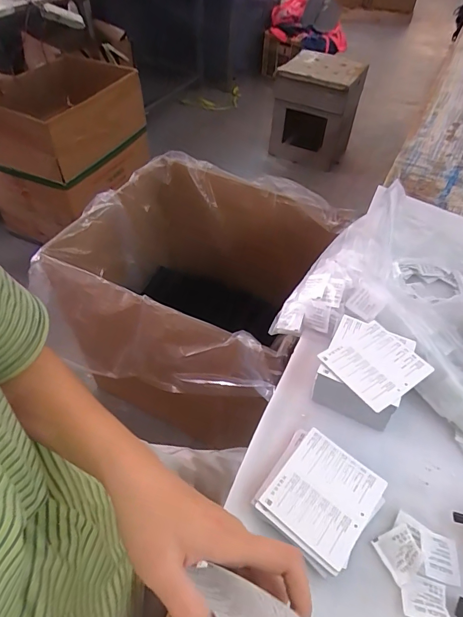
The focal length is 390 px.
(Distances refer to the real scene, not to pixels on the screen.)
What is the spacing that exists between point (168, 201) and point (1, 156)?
0.699 m

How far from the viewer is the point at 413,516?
401 millimetres

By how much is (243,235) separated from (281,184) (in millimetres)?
212

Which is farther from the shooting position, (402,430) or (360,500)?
(402,430)

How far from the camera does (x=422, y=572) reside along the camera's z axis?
0.360 metres

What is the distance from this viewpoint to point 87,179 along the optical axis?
1579mm

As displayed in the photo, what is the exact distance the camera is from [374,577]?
36.4cm

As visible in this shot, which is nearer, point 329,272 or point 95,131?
point 329,272

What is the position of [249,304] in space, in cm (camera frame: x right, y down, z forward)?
(6.1, -1.5, 134.5)

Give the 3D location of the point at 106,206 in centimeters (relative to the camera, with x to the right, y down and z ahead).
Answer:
(-32.7, -26.6, 102.2)

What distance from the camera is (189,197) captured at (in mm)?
1228

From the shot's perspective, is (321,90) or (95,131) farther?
(321,90)

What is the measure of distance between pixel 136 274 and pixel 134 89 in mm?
925

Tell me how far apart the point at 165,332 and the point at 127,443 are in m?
0.511

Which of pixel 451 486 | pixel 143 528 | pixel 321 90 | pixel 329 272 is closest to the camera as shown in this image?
pixel 143 528

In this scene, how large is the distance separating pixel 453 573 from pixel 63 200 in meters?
1.586

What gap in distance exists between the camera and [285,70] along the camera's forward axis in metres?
2.199

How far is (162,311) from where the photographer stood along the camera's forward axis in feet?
2.624

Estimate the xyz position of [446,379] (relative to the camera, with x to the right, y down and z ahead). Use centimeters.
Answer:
(24.8, 8.2, 45.2)

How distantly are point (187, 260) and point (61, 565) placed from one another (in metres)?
1.138

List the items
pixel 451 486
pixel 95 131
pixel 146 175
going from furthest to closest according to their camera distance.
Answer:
pixel 95 131 > pixel 146 175 > pixel 451 486

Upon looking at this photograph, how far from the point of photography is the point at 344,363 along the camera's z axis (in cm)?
44.9

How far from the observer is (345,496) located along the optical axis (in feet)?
1.266
